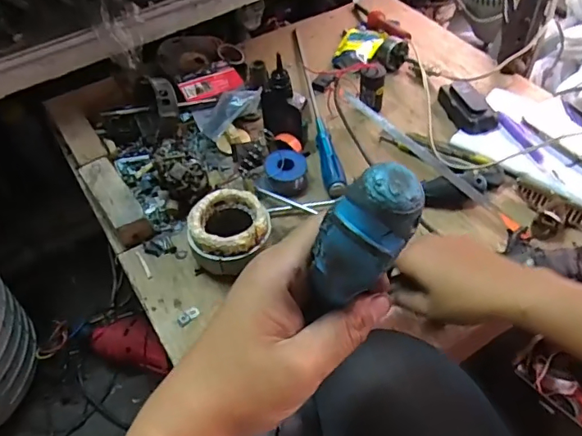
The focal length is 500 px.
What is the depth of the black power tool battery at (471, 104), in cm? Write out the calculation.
Edges: (451, 82), (485, 133)
Physical span across the view ≈ 8.5 cm
Apparent span = √((485 − 451)² + (133 − 82)²) = 61 px
Depth = focal length × physical span ÷ apparent span = 500 × 8.5 ÷ 61 = 69.7 cm
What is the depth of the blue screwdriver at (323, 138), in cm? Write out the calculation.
Edges: (292, 32), (339, 196)
Physical span across the view ≈ 25.1 cm
Apparent span = √((339 − 292)² + (196 − 32)²) = 171 px
Depth = focal length × physical span ÷ apparent span = 500 × 25.1 ÷ 171 = 73.4 cm
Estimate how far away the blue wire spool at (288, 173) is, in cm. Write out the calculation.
Edges: (286, 149), (286, 197)
Physical span across the view ≈ 6.1 cm
Apparent span = 197 − 149 = 48 px
Depth = focal length × physical span ÷ apparent span = 500 × 6.1 ÷ 48 = 63.5 cm
